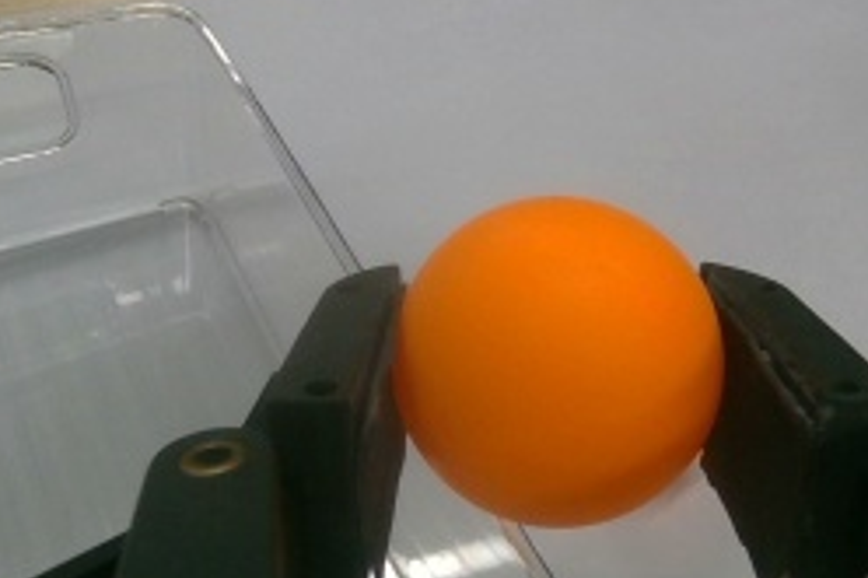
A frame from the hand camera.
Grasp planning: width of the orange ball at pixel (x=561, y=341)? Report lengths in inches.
1.3 in
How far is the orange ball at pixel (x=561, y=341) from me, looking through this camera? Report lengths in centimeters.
7.0 cm
